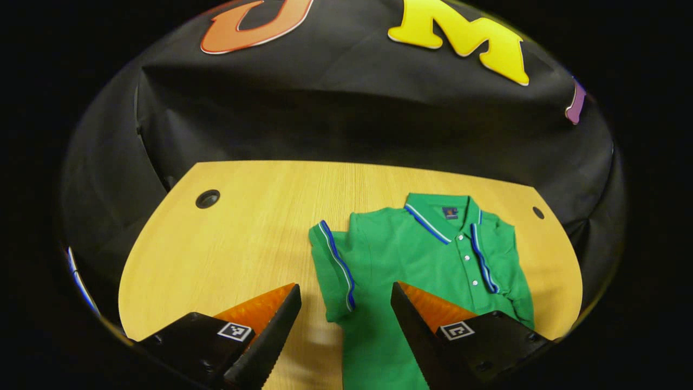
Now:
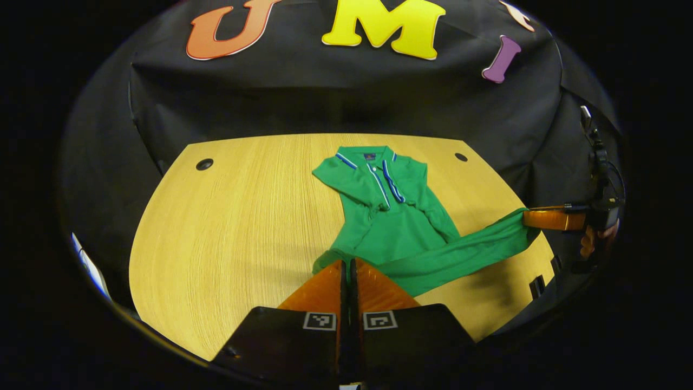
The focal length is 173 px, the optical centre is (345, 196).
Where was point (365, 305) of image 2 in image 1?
on the gripper
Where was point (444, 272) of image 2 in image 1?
out of view
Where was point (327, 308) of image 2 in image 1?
on the gripper
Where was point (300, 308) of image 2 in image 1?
on the gripper
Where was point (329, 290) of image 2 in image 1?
on the gripper
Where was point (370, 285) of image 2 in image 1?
on the gripper
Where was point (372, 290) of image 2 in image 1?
on the gripper
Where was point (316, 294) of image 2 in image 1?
on the gripper
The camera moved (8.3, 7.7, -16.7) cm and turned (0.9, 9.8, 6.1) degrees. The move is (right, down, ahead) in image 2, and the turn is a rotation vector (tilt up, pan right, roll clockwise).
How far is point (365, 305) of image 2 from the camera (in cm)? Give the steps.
Same point in image 1: it moves with the camera, so can't triangulate
Depth ~ 7.2 cm
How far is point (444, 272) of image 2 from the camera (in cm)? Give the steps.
Same point in image 1: out of view, so can't triangulate
Depth ~ 19.0 cm
